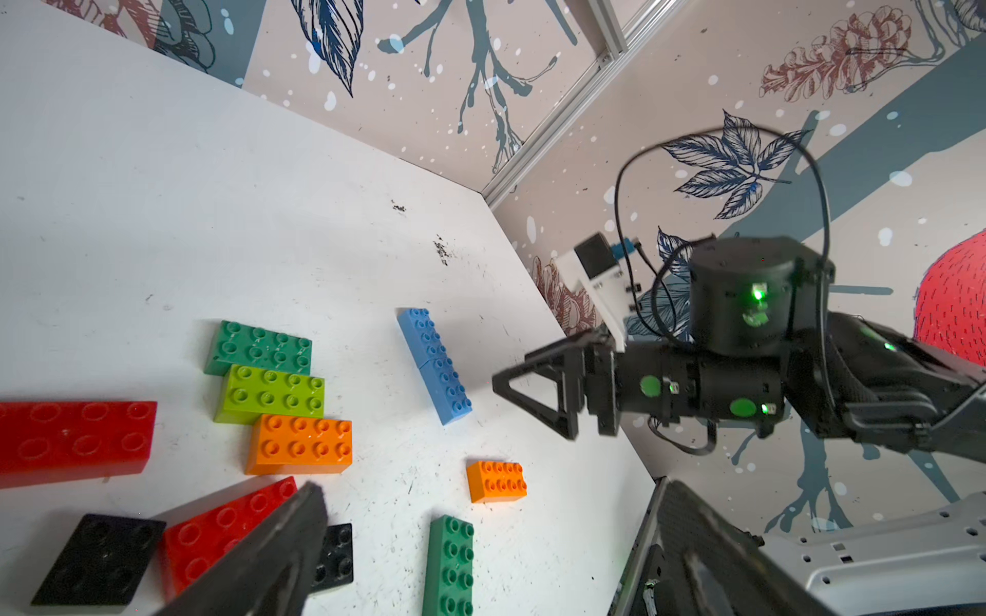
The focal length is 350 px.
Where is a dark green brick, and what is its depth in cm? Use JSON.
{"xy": [450, 542], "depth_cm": 27.3}
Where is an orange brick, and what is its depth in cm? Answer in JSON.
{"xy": [303, 445], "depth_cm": 23.6}
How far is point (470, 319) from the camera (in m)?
0.520
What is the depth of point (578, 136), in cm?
80.0
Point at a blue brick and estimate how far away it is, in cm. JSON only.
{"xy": [422, 339], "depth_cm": 38.7}
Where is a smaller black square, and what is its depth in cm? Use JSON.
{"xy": [334, 572], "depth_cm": 21.1}
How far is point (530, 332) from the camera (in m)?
0.632
